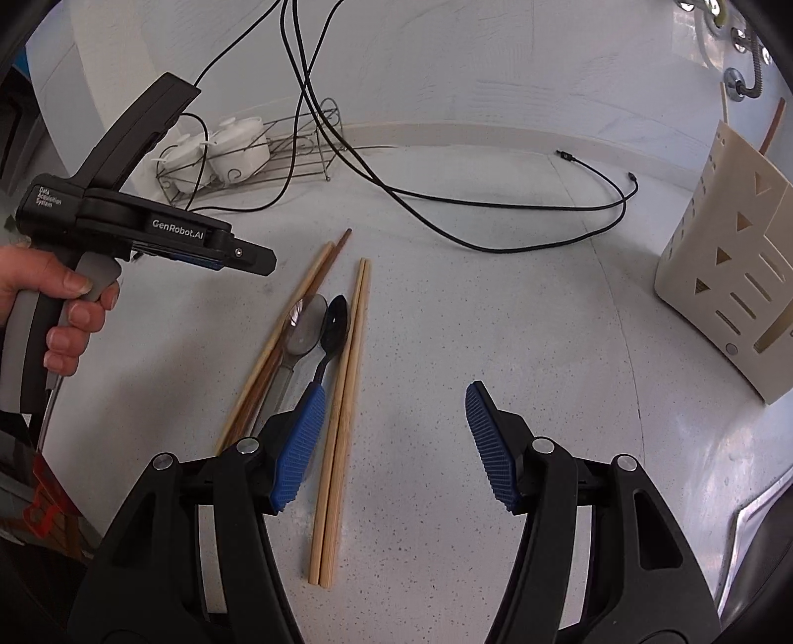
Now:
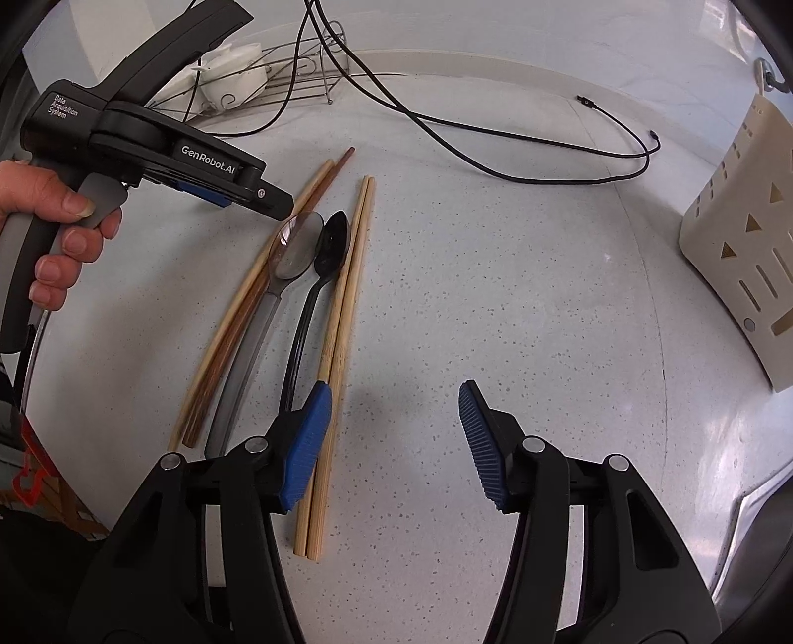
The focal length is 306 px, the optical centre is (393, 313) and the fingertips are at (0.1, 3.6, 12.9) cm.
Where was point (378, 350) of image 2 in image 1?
[377, 414]
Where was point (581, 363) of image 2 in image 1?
[555, 414]
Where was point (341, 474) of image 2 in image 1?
[348, 516]
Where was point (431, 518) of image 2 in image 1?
[426, 551]
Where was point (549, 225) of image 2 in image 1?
[527, 291]
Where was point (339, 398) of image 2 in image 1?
[346, 454]
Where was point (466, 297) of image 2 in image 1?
[451, 366]
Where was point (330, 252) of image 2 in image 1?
[334, 331]
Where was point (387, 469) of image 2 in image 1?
[387, 511]
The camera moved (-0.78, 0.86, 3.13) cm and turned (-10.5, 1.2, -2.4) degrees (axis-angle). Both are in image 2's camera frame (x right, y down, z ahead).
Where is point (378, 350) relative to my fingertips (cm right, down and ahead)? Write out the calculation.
Match in image 1: (377, 414)
Lens distortion: small
Without the rotation = (377, 414) rotated by (10.5, -1.2, 2.4) degrees = (368, 354)
Shift in x = 368 − 378 = -10 px
Pixels from centre = 368 − 393 = -25 px
Depth = (focal length × move right − pixels from centre × move ahead) / shift = (306 × (-0.78) − (-25) × 3.13) / (-10) = (-238.68 − (-78.25)) / (-10) = -160.43 / (-10) = 16.0 cm
Right of the camera = (x − centre x) × depth / focal length = (378 − 393) × 16.0 / 306 = -0.8 cm
Down from the camera = (y − centre y) × depth / focal length = (350 − 313) × 16.0 / 306 = 1.9 cm
From the fingertips = (right, down, depth) − fingertips = (-0.8, 1.9, 16.0) − (0.1, 3.6, 12.9) = (-0.9, -1.7, 3.1) cm
Is that point where the fingertips would close? no
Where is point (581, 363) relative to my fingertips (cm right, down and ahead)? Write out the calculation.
Match in image 1: (555, 414)
Lens distortion: too large to triangulate
Depth by eye ≈ 14.4 cm
Right of the camera ≈ 10.3 cm
Down from the camera ≈ 2.8 cm
From the fingertips = (right, down, depth) − fingertips = (10.3, 2.8, 14.4) − (0.1, 3.6, 12.9) = (10.2, -0.8, 1.5) cm
Is that point where the fingertips would close? no
